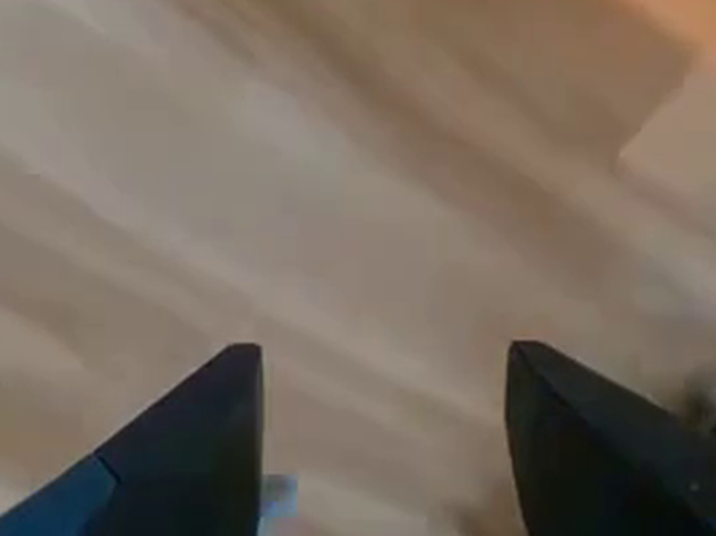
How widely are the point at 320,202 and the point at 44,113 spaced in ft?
0.223

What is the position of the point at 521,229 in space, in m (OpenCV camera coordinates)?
(0.042, -0.010, 0.225)

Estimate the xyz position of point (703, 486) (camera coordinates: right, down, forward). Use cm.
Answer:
(2.8, 1.7, 7.2)

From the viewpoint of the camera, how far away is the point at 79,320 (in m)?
0.217

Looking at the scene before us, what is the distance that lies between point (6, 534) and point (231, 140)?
0.151 meters

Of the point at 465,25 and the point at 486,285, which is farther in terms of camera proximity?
the point at 486,285

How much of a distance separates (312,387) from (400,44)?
0.308 ft

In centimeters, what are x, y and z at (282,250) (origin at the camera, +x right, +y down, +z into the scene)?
(-1.9, -0.5, 21.8)

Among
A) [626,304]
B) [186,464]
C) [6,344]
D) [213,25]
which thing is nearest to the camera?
[186,464]

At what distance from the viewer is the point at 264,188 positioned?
21.0cm

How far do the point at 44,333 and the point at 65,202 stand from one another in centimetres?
3.6

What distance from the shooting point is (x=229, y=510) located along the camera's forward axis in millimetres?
79

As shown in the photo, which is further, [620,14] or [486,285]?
[486,285]

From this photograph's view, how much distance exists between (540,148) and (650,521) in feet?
0.502

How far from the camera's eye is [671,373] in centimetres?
25.2

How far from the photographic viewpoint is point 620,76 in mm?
212

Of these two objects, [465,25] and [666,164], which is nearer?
[465,25]

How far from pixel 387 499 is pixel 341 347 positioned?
5.4 centimetres

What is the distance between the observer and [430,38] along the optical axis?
201mm

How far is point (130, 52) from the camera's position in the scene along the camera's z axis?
7.53 inches

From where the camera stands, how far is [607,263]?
0.766 ft

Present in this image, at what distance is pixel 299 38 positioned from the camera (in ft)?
0.643

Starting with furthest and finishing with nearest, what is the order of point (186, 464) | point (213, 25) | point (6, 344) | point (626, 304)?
point (626, 304) > point (6, 344) > point (213, 25) > point (186, 464)
